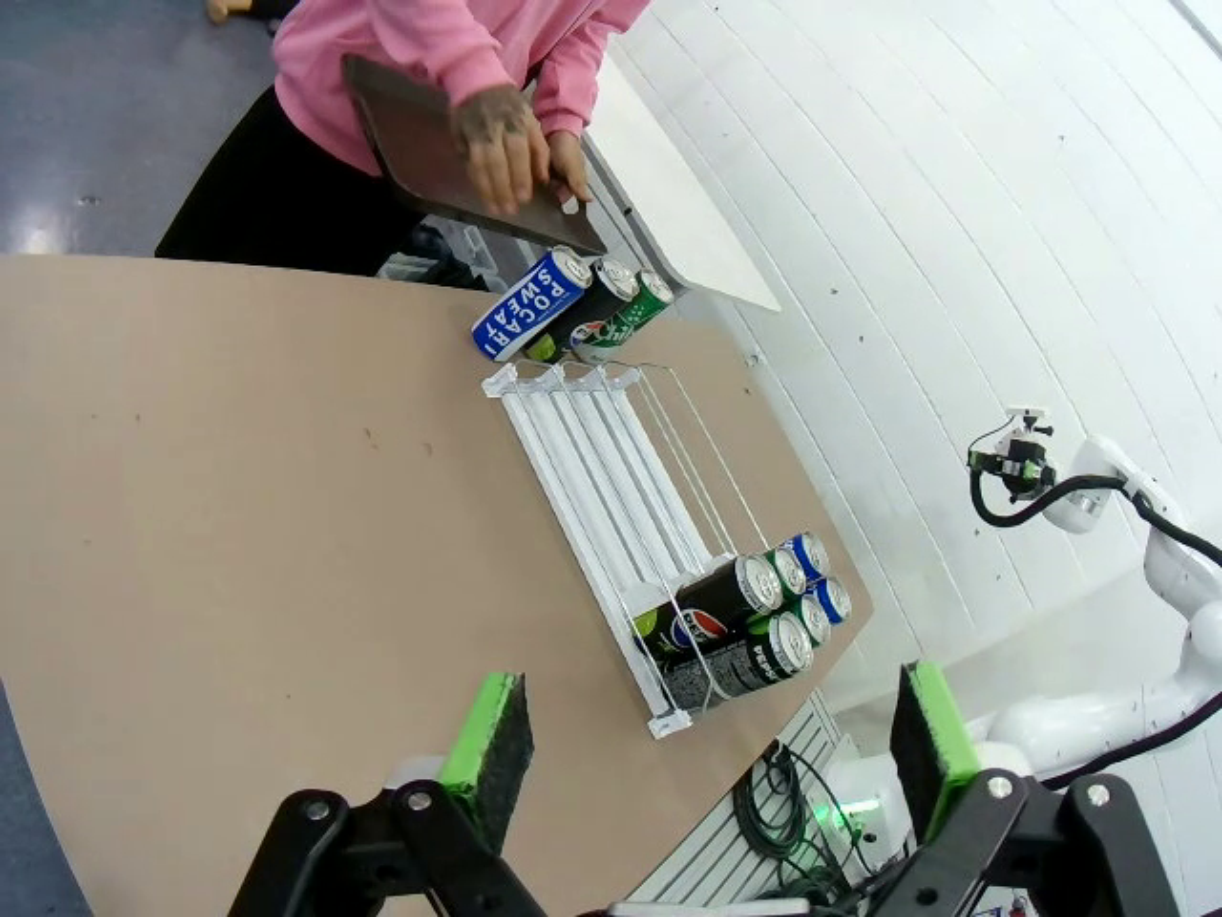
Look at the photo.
I'm wondering how far the black can at (739, 591) is from the rack at (631, 526). Answer in m. That's roughly 0.190 m.
Say the depth of the rack. Answer in m. It's roughly 0.722 m from the lens.
0.03 m of clearance, enough for the black can at (739, 591)? Reply YES or NO. NO
In this picture, how far from the camera is the black can at (739, 591)? Answer in m. 0.556 m, roughly.
